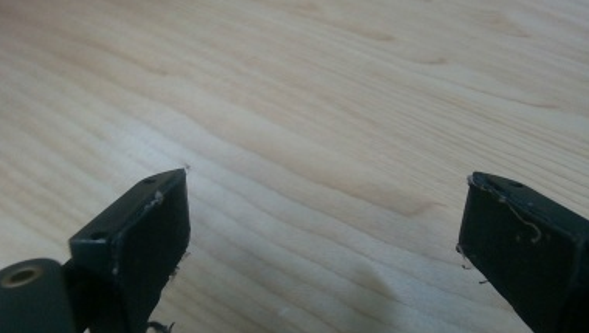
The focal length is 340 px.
Depth of point x=349, y=113 from the viewer? (in cm) Number only. -> 16.2
Depth of point x=518, y=274 from the viewer? (in cm) Number only. -> 7.5
Depth of point x=374, y=45 from the viewer? (in cm) Number only. -> 19.4
Depth of point x=391, y=183 from the viewer? (in cm) Number only. -> 14.4
Depth of point x=588, y=296 from the viewer? (in cm) Number only. -> 6.3
Depth of point x=478, y=104 from the viewer? (in cm) Number only. -> 18.1
